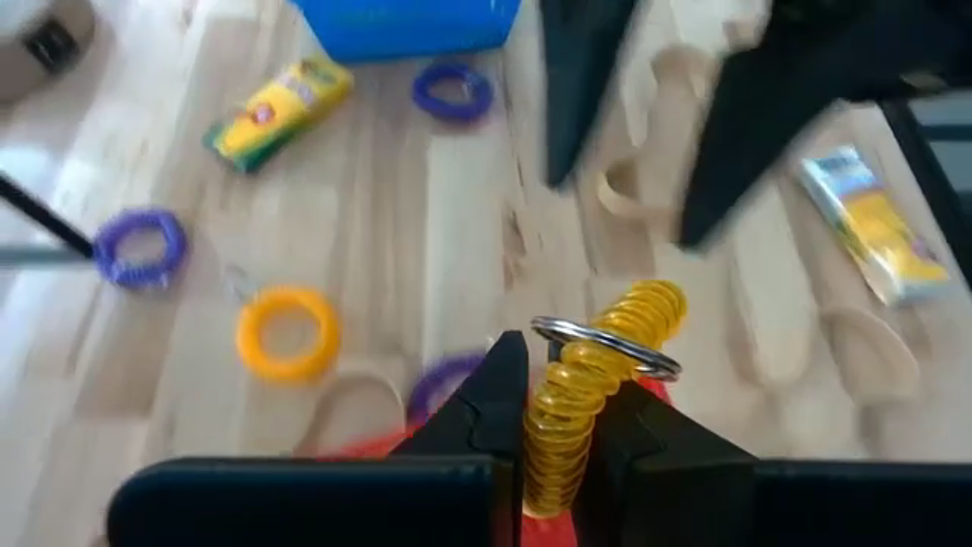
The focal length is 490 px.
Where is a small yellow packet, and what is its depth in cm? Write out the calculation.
Position in the image: (902, 271)
Endpoints: (818, 158), (921, 296)
Span in the image = √((921 − 818)² + (296 − 158)²) = 172 px
Real span ≈ 9.6 cm
Depth = focal length × real span / span in the image = 490 × 9.6 / 172 = 27.3 cm
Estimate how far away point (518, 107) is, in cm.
33.3
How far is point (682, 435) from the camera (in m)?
0.064
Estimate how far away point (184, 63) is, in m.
0.341
